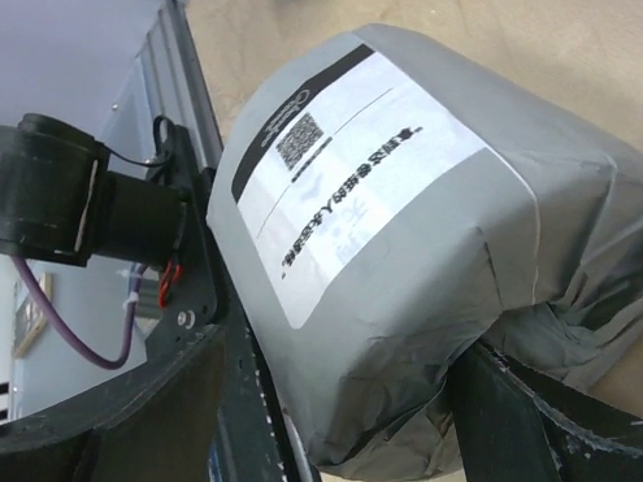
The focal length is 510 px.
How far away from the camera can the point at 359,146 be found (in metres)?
0.124

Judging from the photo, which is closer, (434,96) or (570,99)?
(434,96)

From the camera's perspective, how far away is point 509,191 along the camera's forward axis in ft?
0.316

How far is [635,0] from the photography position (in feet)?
0.590

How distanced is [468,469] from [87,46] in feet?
1.990

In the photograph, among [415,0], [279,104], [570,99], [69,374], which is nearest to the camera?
[279,104]

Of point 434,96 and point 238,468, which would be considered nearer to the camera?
point 434,96

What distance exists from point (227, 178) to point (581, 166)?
10.5 cm

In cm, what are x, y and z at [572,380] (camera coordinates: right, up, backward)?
(7.1, -3.9, -14.0)

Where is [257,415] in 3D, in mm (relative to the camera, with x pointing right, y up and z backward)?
(-37, -100, -290)

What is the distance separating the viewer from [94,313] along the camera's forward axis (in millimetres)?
551

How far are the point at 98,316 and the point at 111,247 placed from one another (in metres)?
0.215

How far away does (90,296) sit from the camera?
57.0 cm

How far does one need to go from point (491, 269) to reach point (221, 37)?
409 mm

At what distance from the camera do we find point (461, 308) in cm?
10.1

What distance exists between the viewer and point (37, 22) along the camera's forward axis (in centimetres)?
54.3

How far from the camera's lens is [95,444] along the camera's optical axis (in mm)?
71

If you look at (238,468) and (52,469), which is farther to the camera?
(238,468)

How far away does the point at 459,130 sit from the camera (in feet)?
0.363

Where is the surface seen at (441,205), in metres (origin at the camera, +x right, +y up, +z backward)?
(0.024, 0.007, -0.101)

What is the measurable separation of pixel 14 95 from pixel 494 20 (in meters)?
0.560

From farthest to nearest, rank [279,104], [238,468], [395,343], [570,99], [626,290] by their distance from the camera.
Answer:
[238,468], [570,99], [279,104], [626,290], [395,343]

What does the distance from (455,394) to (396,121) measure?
0.071 meters
